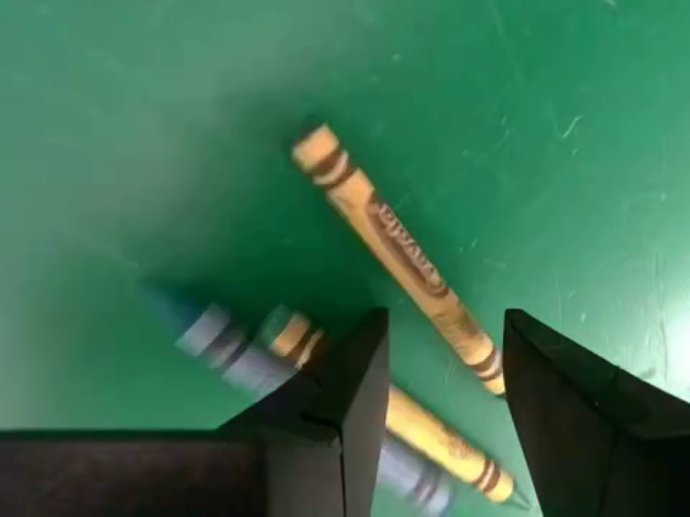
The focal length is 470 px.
Question: how much left or right till im lined up with the blue crayon at (214, 339)
a: left: 52 mm b: right: 52 mm
Answer: a

Question: Tell the distance of the fingers tips to the yellow crayon at (319, 155).
a: 150 mm b: 87 mm c: 29 mm d: 50 mm
Answer: d

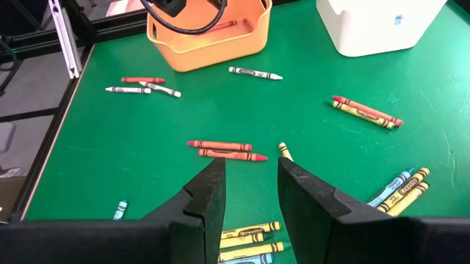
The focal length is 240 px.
Question: how much left or right till im lined up with the yellow-green crayon at (366, 116)
a: left: 164 mm b: right: 164 mm
Answer: b

Question: Tell the distance of the fingers tips to the yellowish crayon at (273, 248).
a: 173 mm b: 283 mm
Answer: a

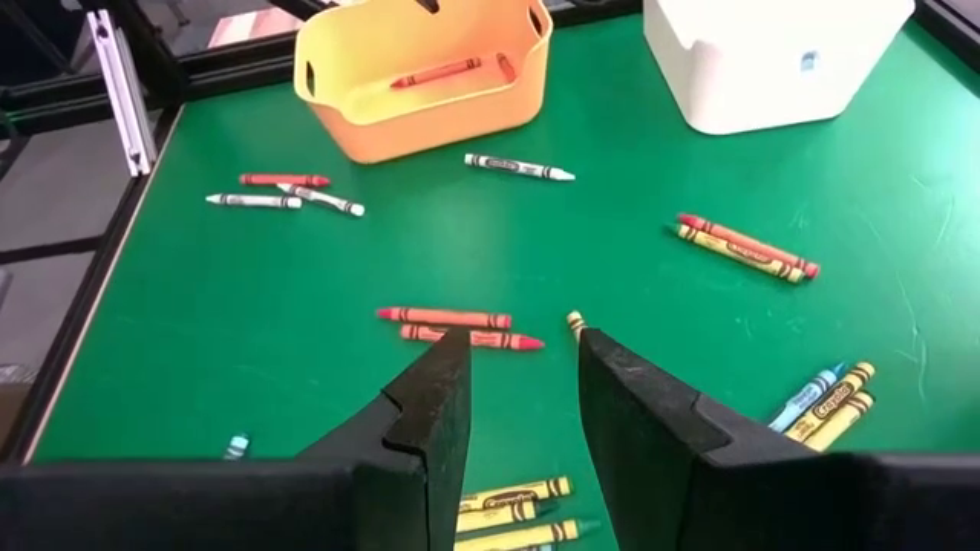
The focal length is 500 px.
Question: how much left or right till im lined up with the yellow-green crayon at (859, 403)
a: right: 183 mm b: left: 183 mm
Answer: a

Question: Tell the distance of the fingers tips to the white bin at (767, 61).
a: 333 mm b: 38 mm c: 78 mm d: 161 mm
Answer: a

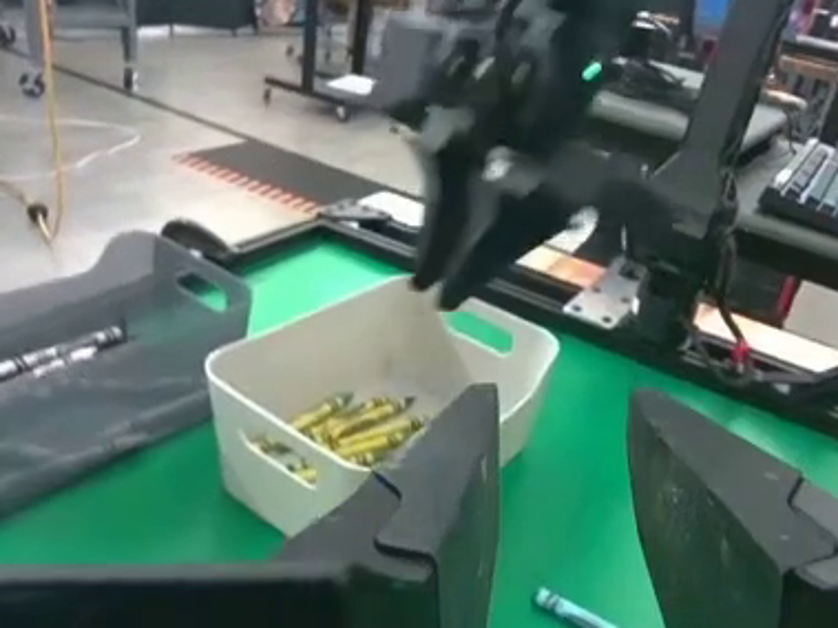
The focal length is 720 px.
Question: how much left or right till im lined up with the yellow crayon at (334, 403)
a: right: 126 mm b: left: 126 mm
Answer: b

Question: Tell the distance of the fingers tips to the blue crayon at (575, 615).
a: 2981 mm b: 653 mm c: 1395 mm d: 305 mm
Answer: d

